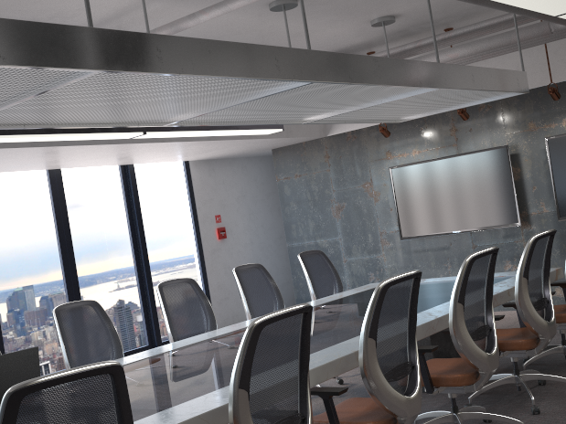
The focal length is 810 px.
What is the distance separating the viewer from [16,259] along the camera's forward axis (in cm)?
941

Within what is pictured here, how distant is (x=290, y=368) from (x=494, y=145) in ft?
22.4

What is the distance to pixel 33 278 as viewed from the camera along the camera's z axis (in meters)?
9.55

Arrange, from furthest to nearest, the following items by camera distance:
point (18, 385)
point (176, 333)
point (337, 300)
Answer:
1. point (337, 300)
2. point (176, 333)
3. point (18, 385)

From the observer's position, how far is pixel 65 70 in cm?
355

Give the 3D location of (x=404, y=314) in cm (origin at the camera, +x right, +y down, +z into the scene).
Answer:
(64, 54, 426)

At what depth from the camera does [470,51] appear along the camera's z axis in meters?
7.89

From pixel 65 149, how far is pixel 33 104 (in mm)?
3909

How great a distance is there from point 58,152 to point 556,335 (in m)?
5.21

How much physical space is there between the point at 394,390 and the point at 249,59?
1885 millimetres

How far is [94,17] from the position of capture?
648 centimetres

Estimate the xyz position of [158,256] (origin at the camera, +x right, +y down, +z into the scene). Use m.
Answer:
(-1.70, 0.61, 11.04)

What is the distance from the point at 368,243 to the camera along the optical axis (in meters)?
10.9

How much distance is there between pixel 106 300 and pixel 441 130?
15.6ft

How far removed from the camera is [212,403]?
3.63 m

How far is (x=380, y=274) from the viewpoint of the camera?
10.9m

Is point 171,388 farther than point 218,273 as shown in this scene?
No

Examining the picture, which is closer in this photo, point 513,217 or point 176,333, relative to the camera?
point 176,333

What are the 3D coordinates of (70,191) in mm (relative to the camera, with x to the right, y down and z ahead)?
(-2667, -258, 10129)

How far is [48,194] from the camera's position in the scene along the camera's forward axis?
9859mm

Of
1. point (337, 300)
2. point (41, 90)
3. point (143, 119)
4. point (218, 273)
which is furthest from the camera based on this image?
point (218, 273)

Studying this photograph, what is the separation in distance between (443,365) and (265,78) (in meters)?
2.12

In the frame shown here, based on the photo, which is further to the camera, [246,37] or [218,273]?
[218,273]
